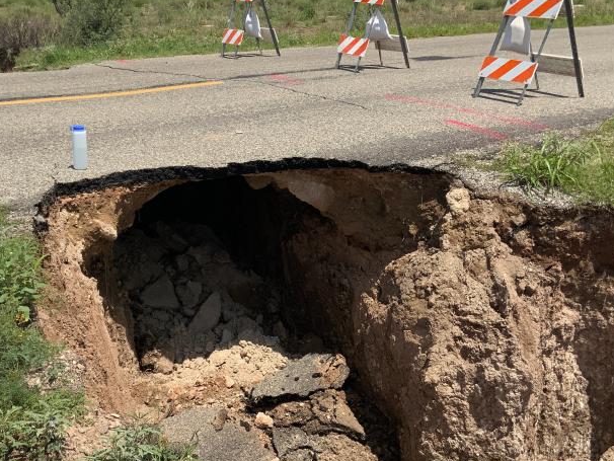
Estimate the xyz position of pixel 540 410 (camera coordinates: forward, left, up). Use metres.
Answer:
(4.87, -1.53, -1.18)

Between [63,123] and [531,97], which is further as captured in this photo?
[531,97]

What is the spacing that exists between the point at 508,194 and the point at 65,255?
3.05 m

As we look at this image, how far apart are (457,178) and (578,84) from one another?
4.30 metres

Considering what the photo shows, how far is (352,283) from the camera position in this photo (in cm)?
612

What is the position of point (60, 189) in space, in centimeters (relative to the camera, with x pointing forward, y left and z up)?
(520, 179, 29)

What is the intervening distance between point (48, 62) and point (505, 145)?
9.00m

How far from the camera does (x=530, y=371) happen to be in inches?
188

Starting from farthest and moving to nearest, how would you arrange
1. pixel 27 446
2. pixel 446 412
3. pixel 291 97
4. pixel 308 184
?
pixel 291 97 → pixel 308 184 → pixel 446 412 → pixel 27 446

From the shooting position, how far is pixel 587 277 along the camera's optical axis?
489 centimetres

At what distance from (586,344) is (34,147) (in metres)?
4.72

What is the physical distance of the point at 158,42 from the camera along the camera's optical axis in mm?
14277

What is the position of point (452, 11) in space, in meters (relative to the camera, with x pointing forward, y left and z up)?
(25.11, -4.93, 7.45)

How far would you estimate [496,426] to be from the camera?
188 inches

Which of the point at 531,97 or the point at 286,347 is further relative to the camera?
the point at 531,97

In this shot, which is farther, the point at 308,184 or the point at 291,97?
the point at 291,97

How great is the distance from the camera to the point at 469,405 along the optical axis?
188 inches

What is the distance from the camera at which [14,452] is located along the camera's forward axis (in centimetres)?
336

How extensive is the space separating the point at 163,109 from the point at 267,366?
3185 mm

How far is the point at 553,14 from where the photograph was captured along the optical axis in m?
8.07

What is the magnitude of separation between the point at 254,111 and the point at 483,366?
4.02 metres

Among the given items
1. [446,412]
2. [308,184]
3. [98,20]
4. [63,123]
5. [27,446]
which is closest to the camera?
[27,446]

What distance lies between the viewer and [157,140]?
643cm
